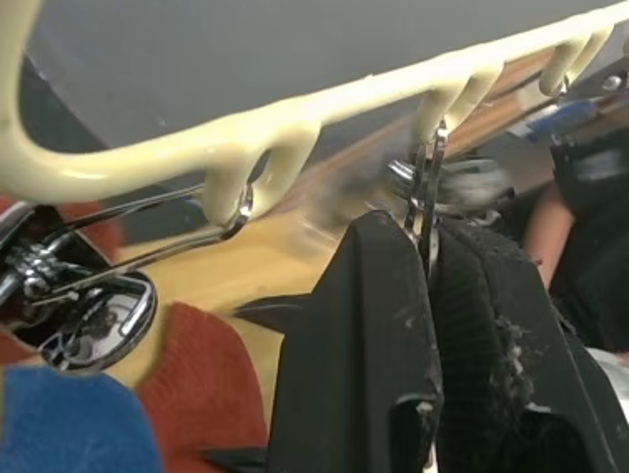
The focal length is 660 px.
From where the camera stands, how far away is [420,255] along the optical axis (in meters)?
0.079

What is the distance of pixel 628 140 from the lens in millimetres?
918

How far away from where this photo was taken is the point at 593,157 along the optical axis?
930 millimetres

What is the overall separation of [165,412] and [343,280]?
0.318 metres

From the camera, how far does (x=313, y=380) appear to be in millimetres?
65

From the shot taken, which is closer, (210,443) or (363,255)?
(363,255)

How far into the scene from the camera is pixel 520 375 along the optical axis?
0.209 ft

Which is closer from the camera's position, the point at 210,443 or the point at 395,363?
the point at 395,363

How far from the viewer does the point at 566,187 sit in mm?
946

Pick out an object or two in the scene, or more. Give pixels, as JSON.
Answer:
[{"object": "metal clip", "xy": [421, 179]}]

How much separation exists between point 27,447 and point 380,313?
295 mm

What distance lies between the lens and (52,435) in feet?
1.059

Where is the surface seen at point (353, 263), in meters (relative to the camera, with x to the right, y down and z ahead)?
(0.005, 0.003, 0.077)

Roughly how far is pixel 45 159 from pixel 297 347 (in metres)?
0.043

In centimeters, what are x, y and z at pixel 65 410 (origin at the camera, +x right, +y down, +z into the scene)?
(-12.1, 8.4, 33.2)

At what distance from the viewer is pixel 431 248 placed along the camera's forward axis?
0.086 meters

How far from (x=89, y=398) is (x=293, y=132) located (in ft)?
0.959
